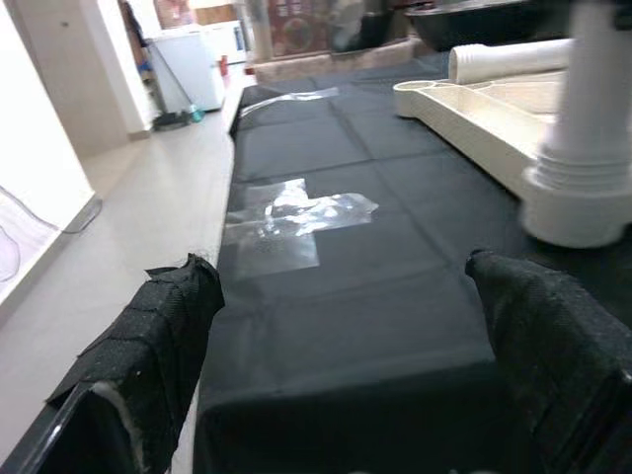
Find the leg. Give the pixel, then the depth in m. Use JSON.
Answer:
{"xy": [583, 148], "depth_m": 0.213}

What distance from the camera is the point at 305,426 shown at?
0.178m

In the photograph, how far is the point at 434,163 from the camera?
0.384m

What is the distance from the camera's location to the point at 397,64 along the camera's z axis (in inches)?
32.24

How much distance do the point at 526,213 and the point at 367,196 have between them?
0.127 meters

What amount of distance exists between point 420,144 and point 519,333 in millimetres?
376

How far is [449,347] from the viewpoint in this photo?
19.4 cm

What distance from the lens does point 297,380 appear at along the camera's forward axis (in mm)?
187

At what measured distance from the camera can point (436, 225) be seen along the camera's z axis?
0.289 m

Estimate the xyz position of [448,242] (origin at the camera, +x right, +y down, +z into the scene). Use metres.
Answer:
(0.088, 0.000, 0.269)

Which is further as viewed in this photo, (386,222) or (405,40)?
(405,40)

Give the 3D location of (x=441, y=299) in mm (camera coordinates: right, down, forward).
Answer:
(69, 32, 222)

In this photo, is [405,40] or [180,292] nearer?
[180,292]

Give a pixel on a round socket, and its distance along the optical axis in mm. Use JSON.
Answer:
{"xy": [575, 211], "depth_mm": 227}

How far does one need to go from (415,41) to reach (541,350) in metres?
1.273

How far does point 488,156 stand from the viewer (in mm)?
342

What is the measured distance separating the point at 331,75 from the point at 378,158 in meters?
0.487

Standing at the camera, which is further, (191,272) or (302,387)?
(302,387)

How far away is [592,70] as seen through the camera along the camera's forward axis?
0.196 m
